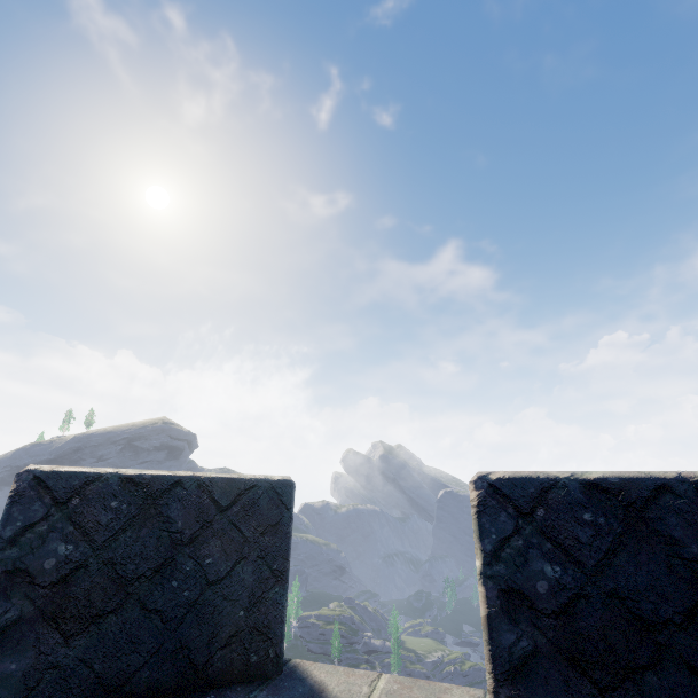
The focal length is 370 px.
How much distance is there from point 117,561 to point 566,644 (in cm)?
194

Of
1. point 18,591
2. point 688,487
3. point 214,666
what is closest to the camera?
point 688,487

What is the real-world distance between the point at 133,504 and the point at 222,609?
0.70m

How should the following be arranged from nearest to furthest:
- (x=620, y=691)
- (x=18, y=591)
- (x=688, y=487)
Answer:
(x=620, y=691) < (x=688, y=487) < (x=18, y=591)

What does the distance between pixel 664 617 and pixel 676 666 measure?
14 cm

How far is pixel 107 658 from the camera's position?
5.27ft

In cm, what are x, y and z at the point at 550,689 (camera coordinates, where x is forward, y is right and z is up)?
(124, 70, -120)

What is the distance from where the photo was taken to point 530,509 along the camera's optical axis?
1458 millimetres

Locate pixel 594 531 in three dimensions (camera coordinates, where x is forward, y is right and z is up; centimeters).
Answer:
(137, 93, -70)

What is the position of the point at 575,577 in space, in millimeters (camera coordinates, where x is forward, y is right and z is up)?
(1333, 844, -859)

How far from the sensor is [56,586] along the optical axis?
1.61m

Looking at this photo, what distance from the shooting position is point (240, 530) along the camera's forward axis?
6.60 feet

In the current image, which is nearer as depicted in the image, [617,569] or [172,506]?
[617,569]

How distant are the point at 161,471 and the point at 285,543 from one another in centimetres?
81

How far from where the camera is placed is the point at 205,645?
177cm

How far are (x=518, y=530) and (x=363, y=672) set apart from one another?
1.27m

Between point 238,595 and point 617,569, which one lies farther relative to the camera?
point 238,595

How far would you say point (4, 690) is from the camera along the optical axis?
144 centimetres

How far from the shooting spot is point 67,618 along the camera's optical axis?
1593mm

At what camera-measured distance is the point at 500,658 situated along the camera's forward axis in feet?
4.31

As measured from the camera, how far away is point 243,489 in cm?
209

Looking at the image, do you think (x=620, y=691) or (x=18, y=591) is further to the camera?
(x=18, y=591)

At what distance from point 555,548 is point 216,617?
64.8 inches
